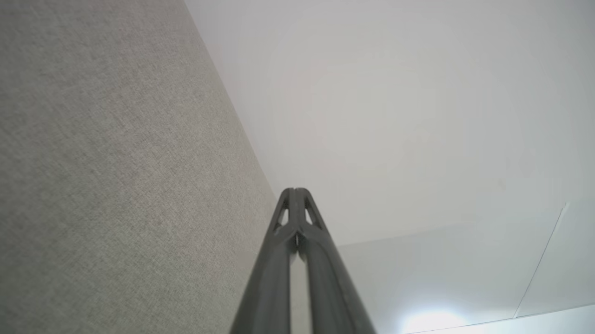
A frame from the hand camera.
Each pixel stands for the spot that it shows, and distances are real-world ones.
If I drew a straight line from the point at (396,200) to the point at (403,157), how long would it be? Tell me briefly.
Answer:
approx 158 millimeters
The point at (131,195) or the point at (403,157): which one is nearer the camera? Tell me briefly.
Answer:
Should be the point at (131,195).
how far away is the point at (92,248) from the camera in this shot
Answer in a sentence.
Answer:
The camera is 136 millimeters from the point at (92,248).
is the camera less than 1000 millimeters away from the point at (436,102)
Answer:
yes
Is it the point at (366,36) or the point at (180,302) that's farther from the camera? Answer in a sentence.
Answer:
The point at (366,36) is further away.
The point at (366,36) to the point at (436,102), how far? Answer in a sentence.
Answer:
It's about 224 millimeters.
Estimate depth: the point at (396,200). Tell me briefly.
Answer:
706 millimeters, roughly.
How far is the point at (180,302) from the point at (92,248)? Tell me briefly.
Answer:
Best guess: 88 millimeters.
